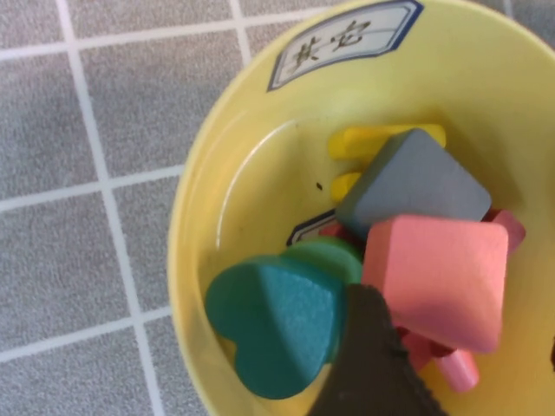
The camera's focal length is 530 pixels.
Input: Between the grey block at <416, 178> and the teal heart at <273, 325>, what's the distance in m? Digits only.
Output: 0.054
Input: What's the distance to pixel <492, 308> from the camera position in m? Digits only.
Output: 0.120
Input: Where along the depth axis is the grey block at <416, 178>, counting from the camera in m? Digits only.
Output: 0.140
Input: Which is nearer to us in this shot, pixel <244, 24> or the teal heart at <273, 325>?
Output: teal heart at <273, 325>
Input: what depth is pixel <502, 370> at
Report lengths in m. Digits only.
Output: 0.146
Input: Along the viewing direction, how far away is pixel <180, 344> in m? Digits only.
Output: 0.107
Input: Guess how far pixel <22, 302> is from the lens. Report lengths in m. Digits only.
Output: 0.142
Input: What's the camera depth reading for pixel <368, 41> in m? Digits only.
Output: 0.135
